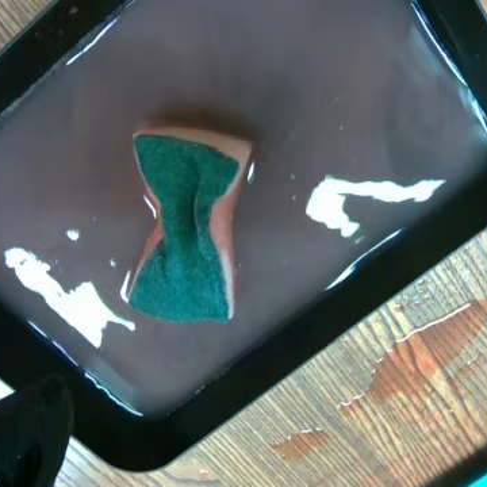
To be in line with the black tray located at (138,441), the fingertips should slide 0.081 metres to the left.
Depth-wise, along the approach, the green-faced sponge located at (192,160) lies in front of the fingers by 0.126 metres.
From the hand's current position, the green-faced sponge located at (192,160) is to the left.
